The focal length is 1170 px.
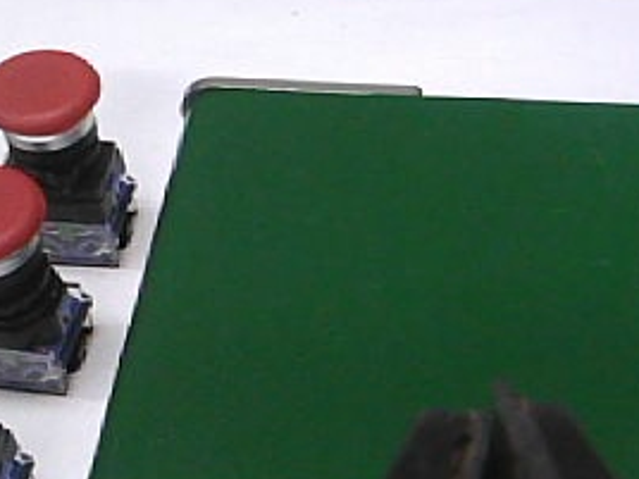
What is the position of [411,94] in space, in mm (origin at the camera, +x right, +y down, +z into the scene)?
(31, -49, 390)

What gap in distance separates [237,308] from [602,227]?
0.365 ft

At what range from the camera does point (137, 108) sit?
491mm

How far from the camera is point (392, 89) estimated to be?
39.3 cm

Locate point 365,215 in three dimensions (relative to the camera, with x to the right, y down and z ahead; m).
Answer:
(0.014, -0.007, 0.357)

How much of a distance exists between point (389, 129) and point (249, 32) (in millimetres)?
160

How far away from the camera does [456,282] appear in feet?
1.109

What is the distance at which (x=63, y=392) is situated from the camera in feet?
1.320

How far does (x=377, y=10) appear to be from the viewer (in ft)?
1.731

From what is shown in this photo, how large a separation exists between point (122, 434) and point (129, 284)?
127 millimetres

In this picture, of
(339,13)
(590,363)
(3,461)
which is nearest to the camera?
(590,363)

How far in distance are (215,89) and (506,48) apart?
0.540 ft

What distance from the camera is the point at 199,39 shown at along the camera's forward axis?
0.519 metres

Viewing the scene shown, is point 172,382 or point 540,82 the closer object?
point 172,382

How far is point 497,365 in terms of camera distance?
0.318 metres

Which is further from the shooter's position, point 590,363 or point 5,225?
point 5,225

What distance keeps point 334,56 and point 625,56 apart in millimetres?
127

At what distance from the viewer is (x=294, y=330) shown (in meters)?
0.331

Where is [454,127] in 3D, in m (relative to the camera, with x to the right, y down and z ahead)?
(0.044, -0.037, 0.380)

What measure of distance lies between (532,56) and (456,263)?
190mm

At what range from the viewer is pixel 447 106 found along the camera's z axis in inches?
15.17

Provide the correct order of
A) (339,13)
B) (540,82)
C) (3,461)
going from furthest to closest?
(339,13) > (540,82) > (3,461)
